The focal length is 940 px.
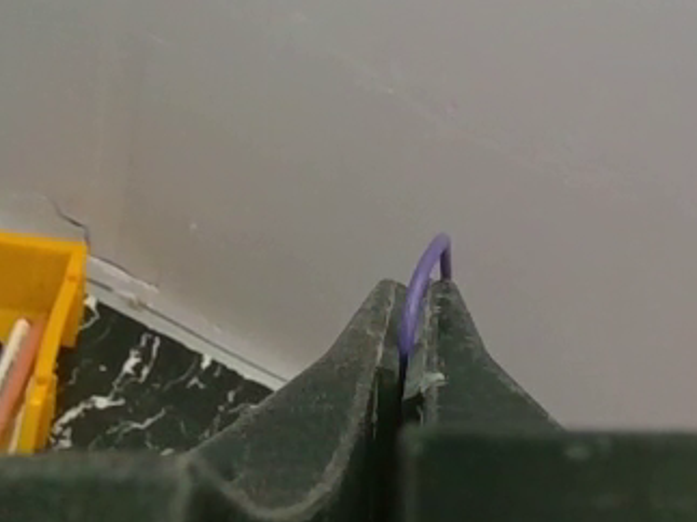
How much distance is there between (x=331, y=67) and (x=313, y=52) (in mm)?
14

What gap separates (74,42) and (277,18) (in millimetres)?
166

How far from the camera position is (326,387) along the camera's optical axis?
9.8 cm

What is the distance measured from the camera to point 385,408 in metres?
0.095

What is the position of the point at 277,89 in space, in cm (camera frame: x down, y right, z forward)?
(-11.4, -4.5, 62.0)

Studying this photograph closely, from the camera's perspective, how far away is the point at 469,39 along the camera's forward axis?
21.22 inches

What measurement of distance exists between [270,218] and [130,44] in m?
0.155

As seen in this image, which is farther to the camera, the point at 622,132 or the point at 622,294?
the point at 622,294

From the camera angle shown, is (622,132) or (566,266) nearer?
(622,132)

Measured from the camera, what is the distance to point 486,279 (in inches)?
25.27

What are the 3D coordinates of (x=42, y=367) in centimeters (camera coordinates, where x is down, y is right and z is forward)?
(6.7, -19.4, 63.5)

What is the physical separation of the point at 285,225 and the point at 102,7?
0.638 feet

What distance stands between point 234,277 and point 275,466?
67.6cm

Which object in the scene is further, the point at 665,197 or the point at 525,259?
the point at 525,259

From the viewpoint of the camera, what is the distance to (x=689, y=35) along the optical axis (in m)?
0.482

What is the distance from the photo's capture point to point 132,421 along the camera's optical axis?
712mm

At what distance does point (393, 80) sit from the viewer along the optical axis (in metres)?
0.577

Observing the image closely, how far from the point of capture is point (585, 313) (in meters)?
0.625

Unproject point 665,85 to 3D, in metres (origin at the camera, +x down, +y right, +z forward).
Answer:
(-0.099, 0.179, 0.505)

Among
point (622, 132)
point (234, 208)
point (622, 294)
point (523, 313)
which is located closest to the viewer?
point (622, 132)

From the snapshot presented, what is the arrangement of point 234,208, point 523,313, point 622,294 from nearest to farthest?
point 622,294 → point 523,313 → point 234,208

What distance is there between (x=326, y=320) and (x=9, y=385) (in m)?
0.227

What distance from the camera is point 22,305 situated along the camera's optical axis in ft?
2.409
